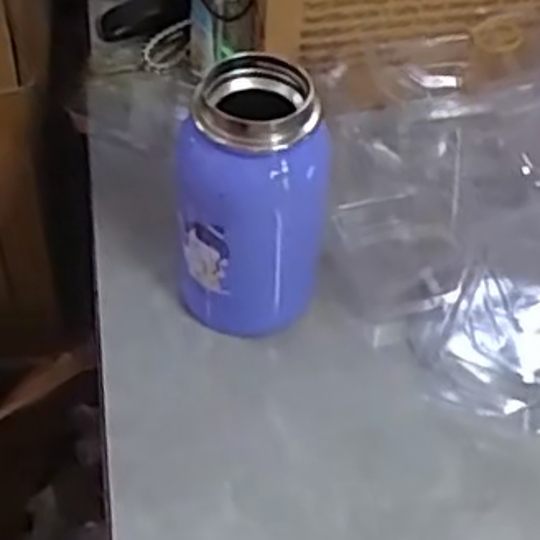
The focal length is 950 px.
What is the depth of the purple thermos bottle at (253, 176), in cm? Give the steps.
Edge pixels: (253, 52), (253, 337)
Physical size ~ 14.0 cm
Size in pixels = 337 - 52 = 285 px
Distance from the camera = focal length * physical size / size in pixels = 950 * 14.0 / 285 = 46.7 cm
